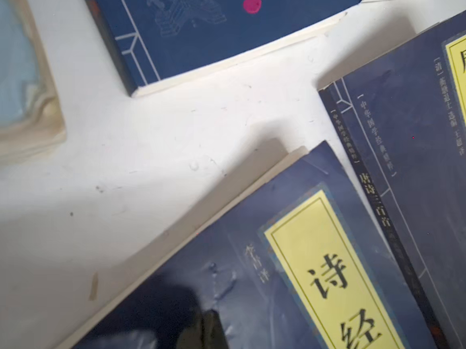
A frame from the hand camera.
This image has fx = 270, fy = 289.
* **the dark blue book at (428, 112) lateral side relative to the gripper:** right
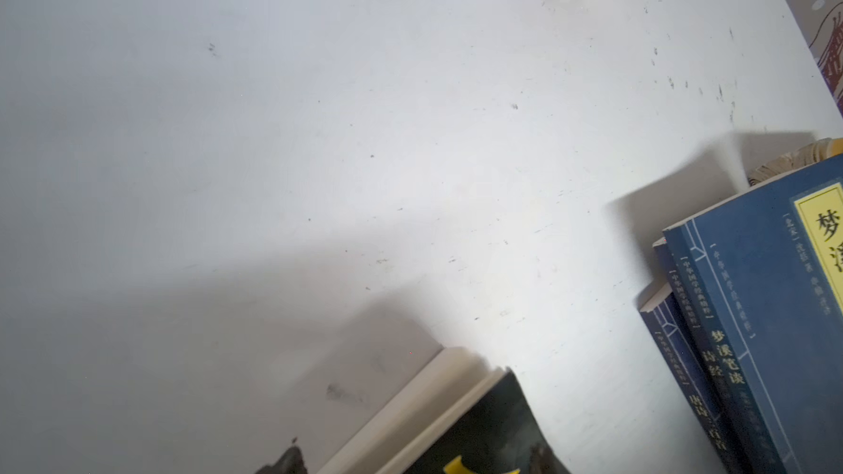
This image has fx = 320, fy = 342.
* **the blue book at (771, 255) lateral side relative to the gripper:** right
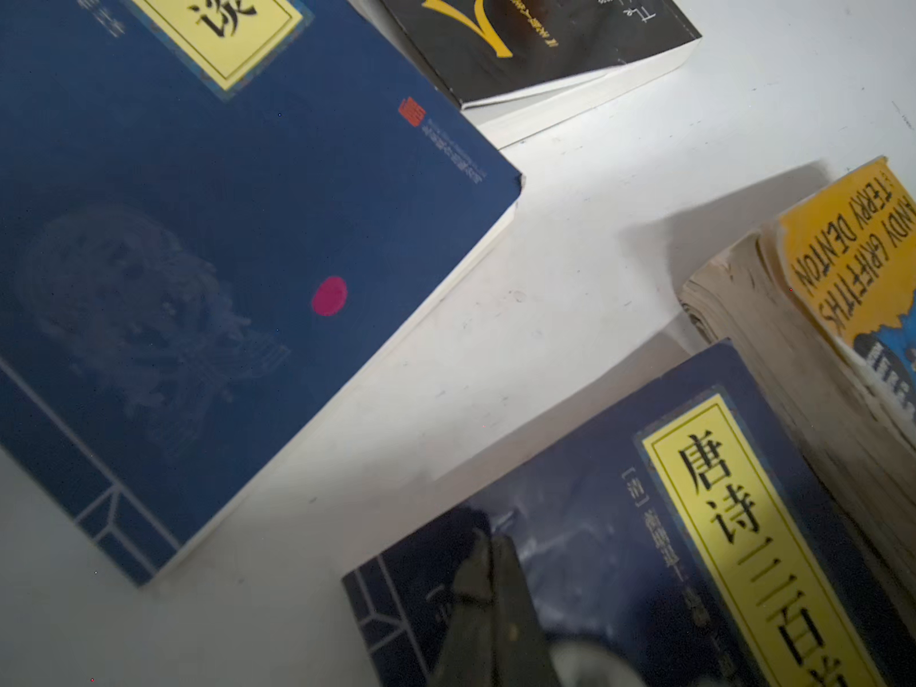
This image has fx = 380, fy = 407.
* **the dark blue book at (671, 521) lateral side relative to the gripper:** right
